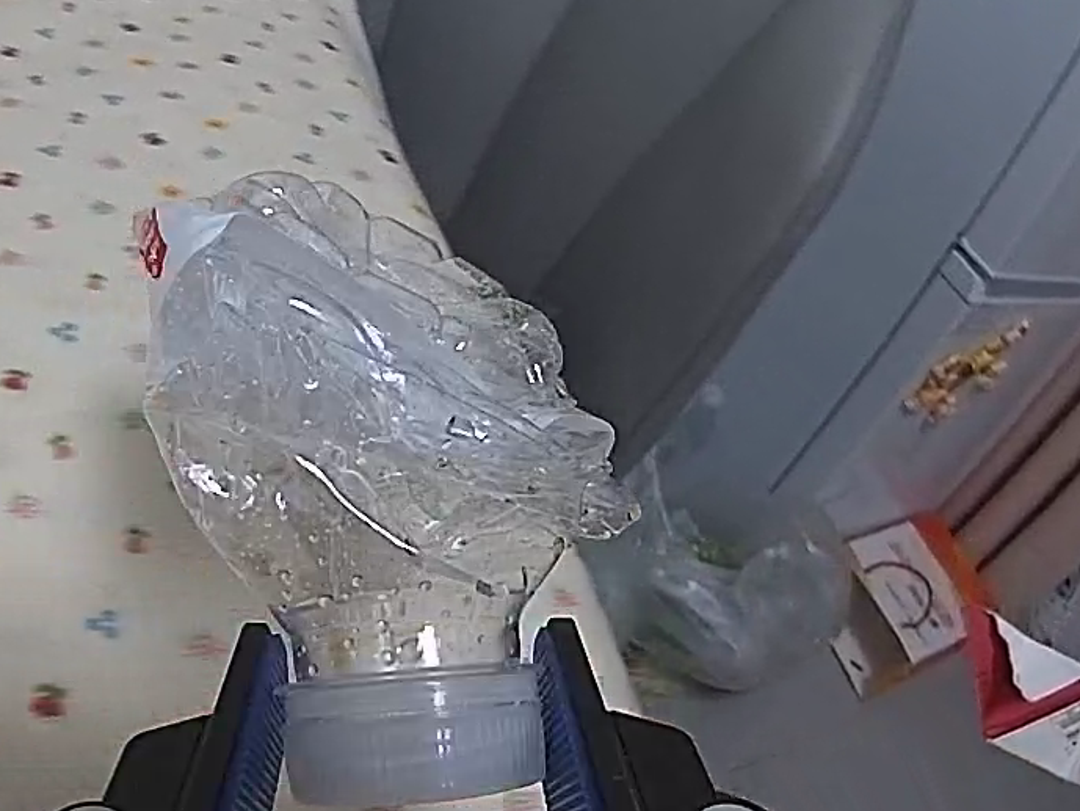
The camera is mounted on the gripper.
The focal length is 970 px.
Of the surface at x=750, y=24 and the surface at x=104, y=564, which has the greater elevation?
surface at x=750, y=24
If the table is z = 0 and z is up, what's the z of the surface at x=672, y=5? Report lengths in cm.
1.8
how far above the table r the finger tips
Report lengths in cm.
6.8
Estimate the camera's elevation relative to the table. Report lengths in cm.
18.1
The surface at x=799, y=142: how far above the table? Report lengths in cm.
1.6
